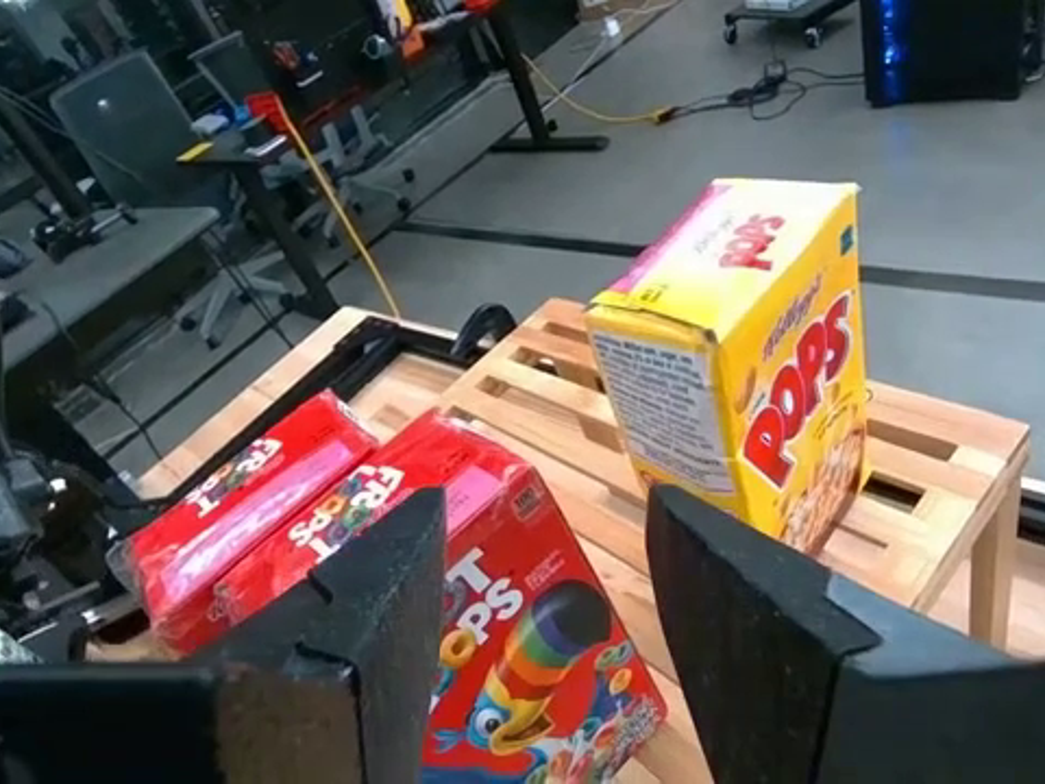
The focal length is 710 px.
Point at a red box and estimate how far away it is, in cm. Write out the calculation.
Location: (186, 547)
Opposite edges: (145, 610), (363, 429)
Size in pixels = √((363 − 145)² + (610 − 429)²) = 283 px
Physical size ≈ 6.8 cm
Distance from the camera = focal length × physical size ÷ size in pixels = 710 × 6.8 ÷ 283 = 17.1 cm
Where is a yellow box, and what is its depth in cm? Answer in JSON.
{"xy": [728, 319], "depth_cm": 16.7}
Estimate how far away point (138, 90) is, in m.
3.007
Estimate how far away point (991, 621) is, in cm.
31.4
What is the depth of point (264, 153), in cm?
247.4
